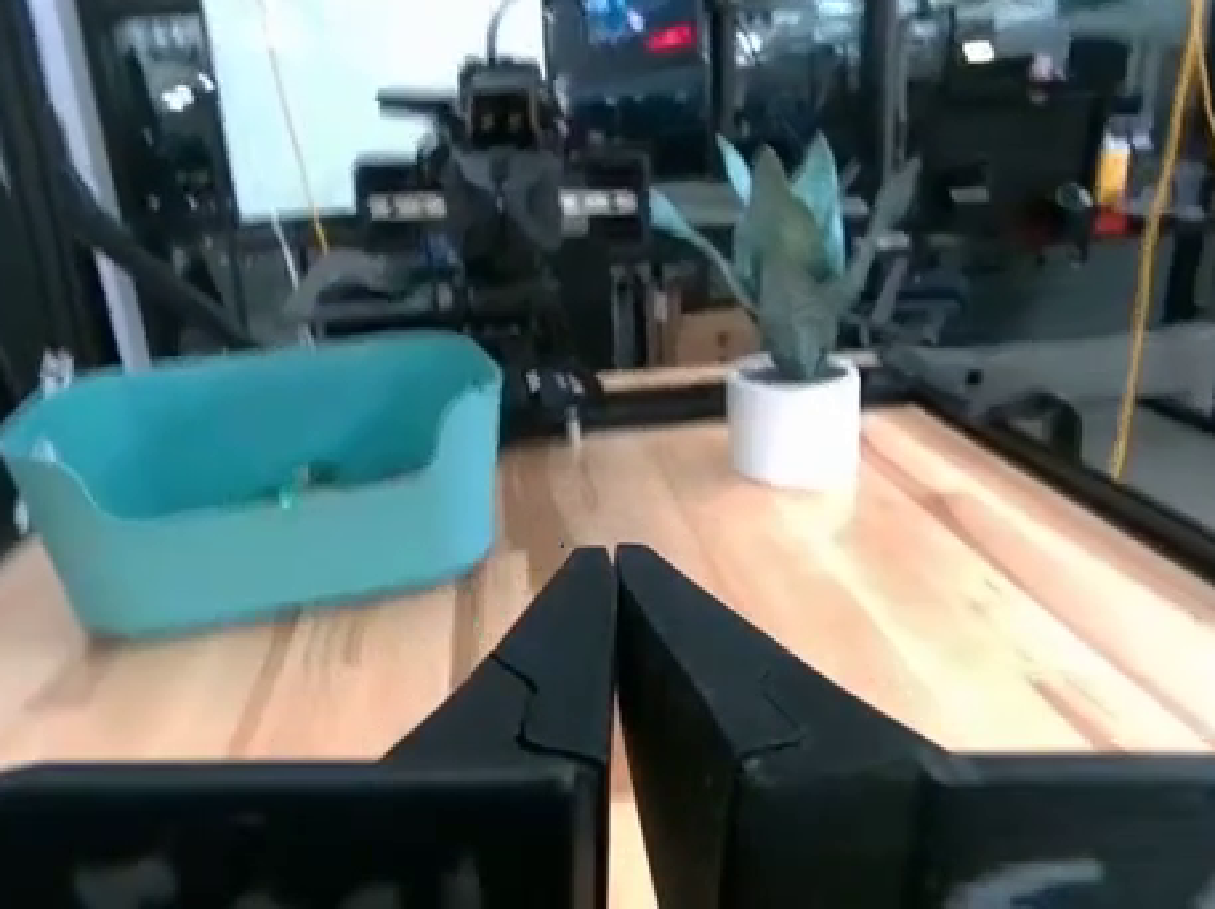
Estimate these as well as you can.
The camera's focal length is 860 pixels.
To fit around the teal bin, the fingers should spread 10.0 in.
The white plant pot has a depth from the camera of 23.8 in.
